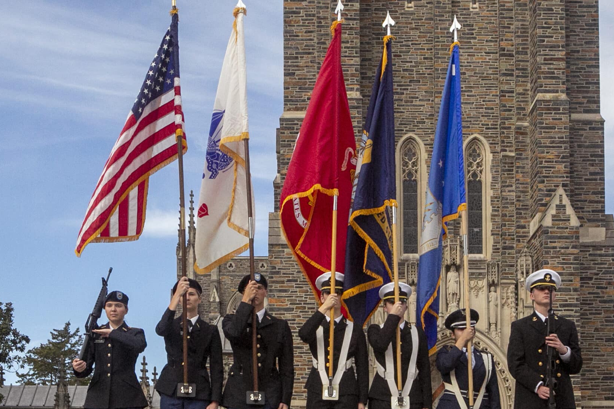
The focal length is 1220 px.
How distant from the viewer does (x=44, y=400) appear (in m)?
37.6

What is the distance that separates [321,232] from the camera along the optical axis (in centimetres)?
1076

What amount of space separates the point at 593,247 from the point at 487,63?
185 inches

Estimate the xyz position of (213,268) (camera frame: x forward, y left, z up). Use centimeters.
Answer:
(1103, 84, -58)

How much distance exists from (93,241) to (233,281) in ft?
90.0

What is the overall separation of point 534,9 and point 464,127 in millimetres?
2959

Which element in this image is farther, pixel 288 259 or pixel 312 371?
pixel 288 259

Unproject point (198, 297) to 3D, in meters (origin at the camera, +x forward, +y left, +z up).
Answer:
(10.00, 0.89, -0.76)

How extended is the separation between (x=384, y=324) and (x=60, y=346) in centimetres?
5567

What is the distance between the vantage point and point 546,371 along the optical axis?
31.4 ft

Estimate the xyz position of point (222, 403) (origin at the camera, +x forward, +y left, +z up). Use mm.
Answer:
(10009, 695, -1635)

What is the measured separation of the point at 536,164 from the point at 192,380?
55.0 ft

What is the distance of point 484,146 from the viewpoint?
87.2ft

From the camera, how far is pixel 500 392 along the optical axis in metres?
26.2

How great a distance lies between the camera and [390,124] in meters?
11.3

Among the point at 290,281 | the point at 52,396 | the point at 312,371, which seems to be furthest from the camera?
the point at 52,396

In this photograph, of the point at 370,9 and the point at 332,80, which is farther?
the point at 370,9

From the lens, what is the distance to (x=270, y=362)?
391 inches

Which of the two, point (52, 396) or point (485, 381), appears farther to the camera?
point (52, 396)

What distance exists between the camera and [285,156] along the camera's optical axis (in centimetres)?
2547

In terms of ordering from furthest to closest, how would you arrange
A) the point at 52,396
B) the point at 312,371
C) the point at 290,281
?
the point at 52,396 → the point at 290,281 → the point at 312,371

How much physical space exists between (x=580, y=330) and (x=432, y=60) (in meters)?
6.70

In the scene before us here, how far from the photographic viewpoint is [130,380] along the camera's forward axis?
33.5ft
